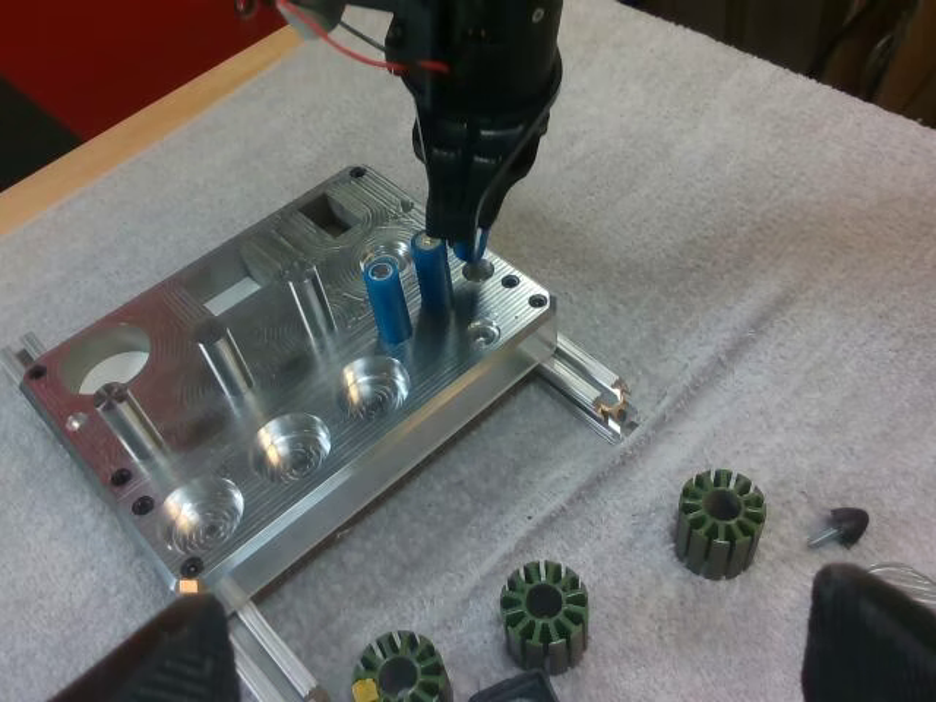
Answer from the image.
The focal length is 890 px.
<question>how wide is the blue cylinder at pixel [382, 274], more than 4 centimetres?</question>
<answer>No</answer>
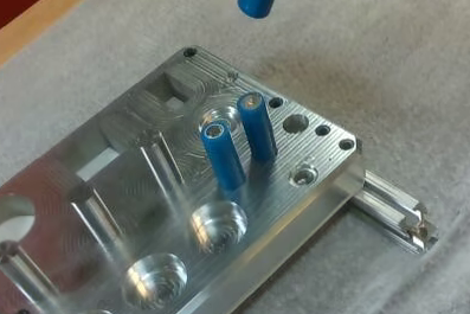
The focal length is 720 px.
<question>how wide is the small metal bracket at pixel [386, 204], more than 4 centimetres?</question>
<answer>No</answer>
